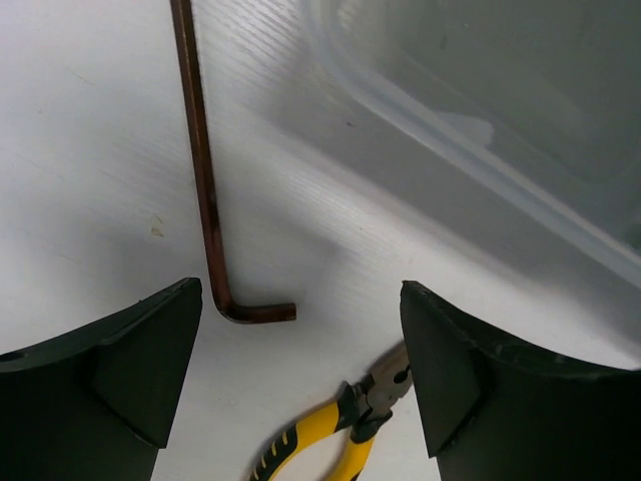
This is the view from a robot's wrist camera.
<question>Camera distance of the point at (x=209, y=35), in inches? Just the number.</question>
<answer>6.2</answer>
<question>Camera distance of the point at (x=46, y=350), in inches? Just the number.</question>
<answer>3.2</answer>
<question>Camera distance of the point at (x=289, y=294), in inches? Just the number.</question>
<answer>7.9</answer>
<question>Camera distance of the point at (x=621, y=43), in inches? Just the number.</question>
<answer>6.9</answer>
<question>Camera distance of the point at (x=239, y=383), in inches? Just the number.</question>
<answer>8.6</answer>
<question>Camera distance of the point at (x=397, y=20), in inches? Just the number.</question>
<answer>6.4</answer>
